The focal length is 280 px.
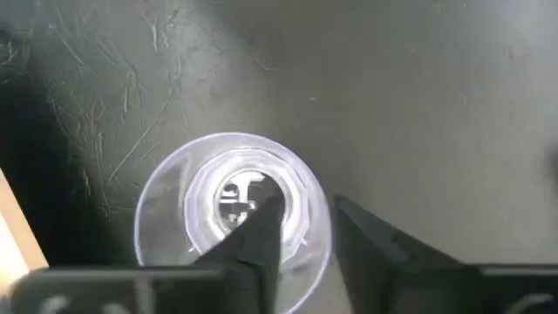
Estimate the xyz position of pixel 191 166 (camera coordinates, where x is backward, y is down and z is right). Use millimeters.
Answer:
(-186, 4, -59)

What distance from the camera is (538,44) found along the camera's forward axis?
0.644 ft

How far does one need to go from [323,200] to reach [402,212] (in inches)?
2.15

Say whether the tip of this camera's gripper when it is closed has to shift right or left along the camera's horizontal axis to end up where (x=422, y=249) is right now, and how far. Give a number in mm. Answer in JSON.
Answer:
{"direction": "right", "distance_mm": 22}

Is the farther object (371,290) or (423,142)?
(423,142)

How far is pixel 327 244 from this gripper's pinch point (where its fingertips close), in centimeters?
8.8

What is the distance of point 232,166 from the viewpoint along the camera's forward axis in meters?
0.185

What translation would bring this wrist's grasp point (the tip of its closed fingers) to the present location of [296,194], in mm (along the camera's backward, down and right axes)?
(-79, 4, 0)

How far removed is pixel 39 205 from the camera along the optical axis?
18.9cm

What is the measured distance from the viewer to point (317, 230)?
0.186m

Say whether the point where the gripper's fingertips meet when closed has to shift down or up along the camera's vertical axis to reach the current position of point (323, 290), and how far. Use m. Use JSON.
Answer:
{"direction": "down", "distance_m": 0.069}

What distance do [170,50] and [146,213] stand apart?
0.112 m

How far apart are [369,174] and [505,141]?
0.323 feet

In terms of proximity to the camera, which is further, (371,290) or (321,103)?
(321,103)

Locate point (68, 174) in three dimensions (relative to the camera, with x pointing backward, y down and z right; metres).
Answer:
(-0.189, 0.010, -0.144)

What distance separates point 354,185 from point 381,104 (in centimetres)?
5.9

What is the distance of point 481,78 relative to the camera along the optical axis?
0.195 m

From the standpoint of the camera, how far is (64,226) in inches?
7.42

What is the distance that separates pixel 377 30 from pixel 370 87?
40mm

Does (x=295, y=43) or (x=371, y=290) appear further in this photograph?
(x=295, y=43)

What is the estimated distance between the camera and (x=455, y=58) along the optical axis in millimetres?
195

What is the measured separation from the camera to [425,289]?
0.048 m

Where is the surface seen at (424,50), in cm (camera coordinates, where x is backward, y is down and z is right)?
(-19.5, -7.6, 10.0)

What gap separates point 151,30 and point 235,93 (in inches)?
2.89

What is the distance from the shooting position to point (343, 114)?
19.3cm
